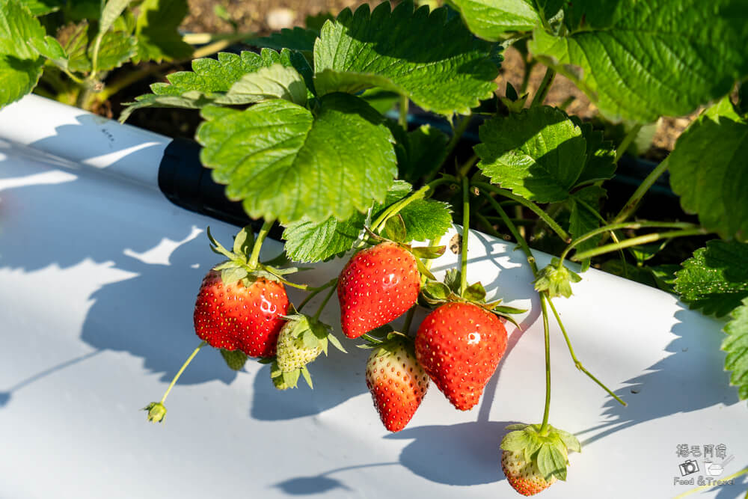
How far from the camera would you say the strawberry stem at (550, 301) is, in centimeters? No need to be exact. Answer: Maybe 29 centimeters.
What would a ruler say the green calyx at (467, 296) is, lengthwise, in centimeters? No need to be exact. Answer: I'd guess 4 centimeters.
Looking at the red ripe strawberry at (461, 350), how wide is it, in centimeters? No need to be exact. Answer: It measures about 3 centimeters.
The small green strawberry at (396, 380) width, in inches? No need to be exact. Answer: Maybe 1 inch.
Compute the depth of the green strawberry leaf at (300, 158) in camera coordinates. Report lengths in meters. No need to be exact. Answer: It's roughly 0.27 meters from the lens.
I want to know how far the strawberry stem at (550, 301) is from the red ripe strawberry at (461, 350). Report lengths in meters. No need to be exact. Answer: approx 0.04 meters
